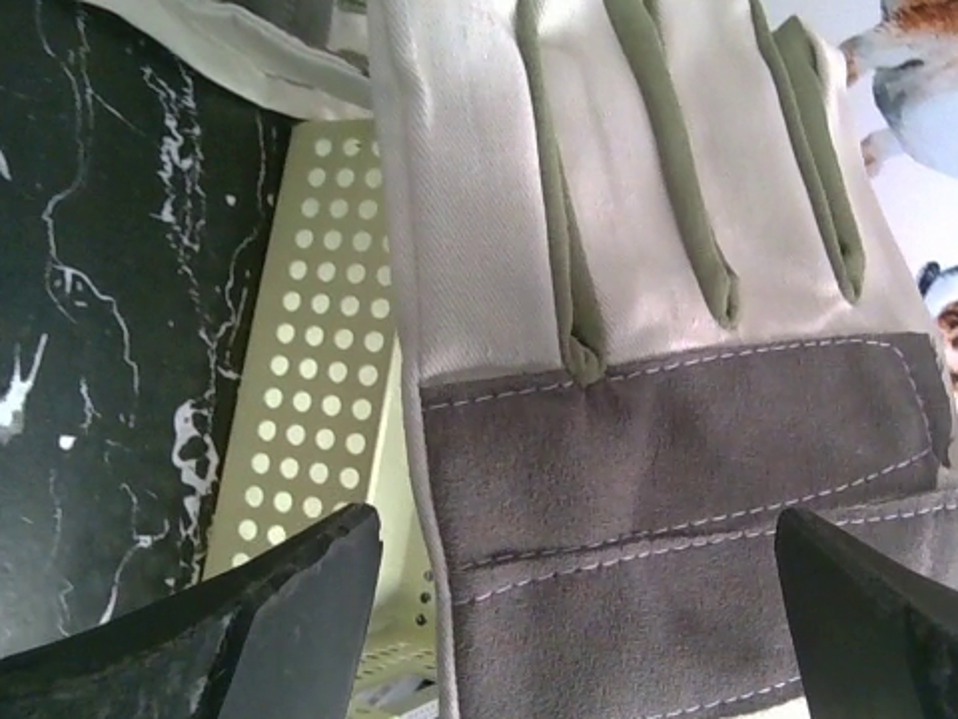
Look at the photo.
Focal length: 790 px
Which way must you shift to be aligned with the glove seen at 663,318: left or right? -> right
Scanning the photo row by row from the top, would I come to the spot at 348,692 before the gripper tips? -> no
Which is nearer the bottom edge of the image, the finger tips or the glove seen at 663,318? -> the finger tips
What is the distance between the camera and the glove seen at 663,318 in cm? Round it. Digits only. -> 15
